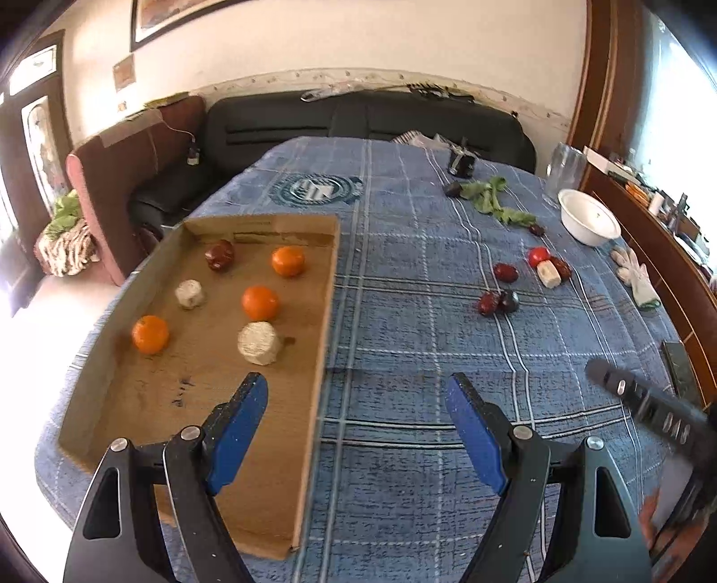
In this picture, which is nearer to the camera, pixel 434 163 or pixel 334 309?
pixel 334 309

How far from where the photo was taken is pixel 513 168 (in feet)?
1.94

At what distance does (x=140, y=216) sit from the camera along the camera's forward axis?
1.04 metres

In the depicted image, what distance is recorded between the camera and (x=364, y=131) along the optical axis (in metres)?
1.16

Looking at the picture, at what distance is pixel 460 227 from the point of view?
35.8 cm

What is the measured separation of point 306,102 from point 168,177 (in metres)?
0.82

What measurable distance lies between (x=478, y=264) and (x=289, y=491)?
0.996ft

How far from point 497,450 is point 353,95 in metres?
1.49

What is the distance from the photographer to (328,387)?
0.663ft

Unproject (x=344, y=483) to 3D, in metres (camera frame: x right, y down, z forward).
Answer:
(-0.008, 0.119, 0.152)

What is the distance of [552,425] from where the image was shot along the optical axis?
0.17 meters

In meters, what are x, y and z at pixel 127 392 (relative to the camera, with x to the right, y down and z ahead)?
(-0.200, 0.080, 0.169)

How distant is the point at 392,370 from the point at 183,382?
17.2 centimetres

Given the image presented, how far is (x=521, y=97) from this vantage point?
3.364ft

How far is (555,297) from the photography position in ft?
0.93

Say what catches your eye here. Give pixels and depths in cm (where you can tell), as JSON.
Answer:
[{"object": "shallow cardboard tray", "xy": [329, 287]}, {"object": "dark red fruit", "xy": [220, 254], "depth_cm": 26.3}]

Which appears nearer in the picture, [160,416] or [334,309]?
[160,416]
